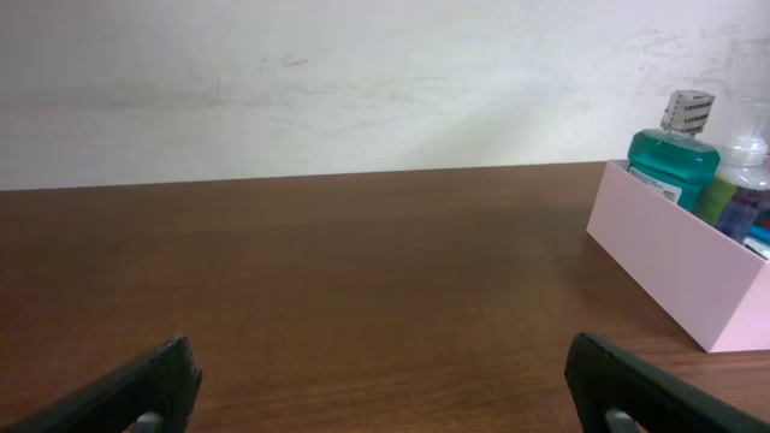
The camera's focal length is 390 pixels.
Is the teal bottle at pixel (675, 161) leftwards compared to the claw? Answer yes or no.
no
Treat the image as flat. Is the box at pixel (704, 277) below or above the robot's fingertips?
above
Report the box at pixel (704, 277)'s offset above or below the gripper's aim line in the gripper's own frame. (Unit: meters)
down: 0.109 meters
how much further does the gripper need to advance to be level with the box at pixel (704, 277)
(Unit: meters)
0.190 meters
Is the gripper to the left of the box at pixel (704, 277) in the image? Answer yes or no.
yes
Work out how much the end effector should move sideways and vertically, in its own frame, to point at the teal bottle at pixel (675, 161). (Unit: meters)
right: 0.265 meters, then down: 0.038 meters
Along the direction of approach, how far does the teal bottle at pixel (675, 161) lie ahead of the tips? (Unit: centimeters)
27.0 centimeters
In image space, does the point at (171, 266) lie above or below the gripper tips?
above
